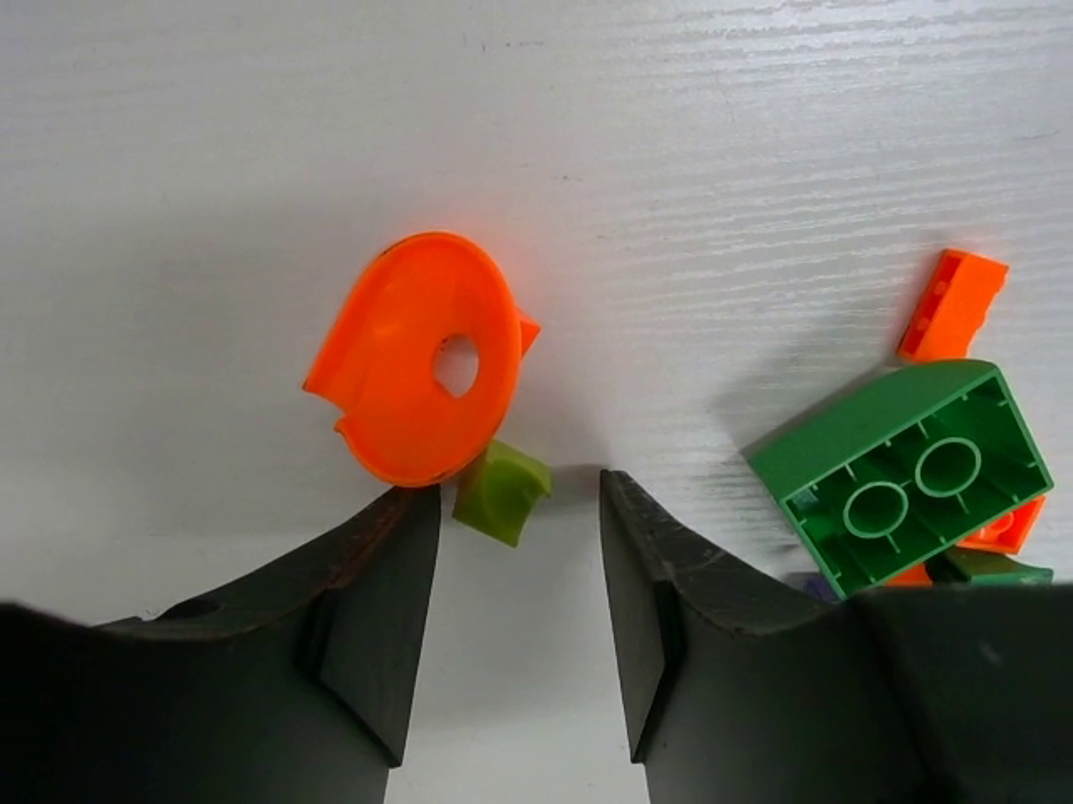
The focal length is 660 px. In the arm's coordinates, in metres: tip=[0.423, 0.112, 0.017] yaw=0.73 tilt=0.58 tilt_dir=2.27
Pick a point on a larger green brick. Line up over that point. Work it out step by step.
Larger green brick: pixel (917, 459)
Going straight down, the gripper lands at: (515, 482)
Gap right in the image: about 0.081 m
Gap up in the image: about 0.012 m
Image right, in the arm's axes = (cos(yaw), sin(yaw)) = (cos(0.73), sin(0.73)) = (0.745, 0.667)
Image up, in the arm's axes = (-sin(yaw), cos(yaw)) = (-0.667, 0.745)
Move = gap right * image right + gap up * image up = 0.081 * (0.745, 0.667) + 0.012 * (-0.667, 0.745) = (0.052, 0.063) m
Goal = tip + move = (0.423, 0.112) + (0.052, 0.063) = (0.475, 0.175) m
Length of the move = sqrt(0.052^2 + 0.063^2) = 0.082 m
Lined up before moving (within 0.02 m)? 0.082 >= 0.02, so no
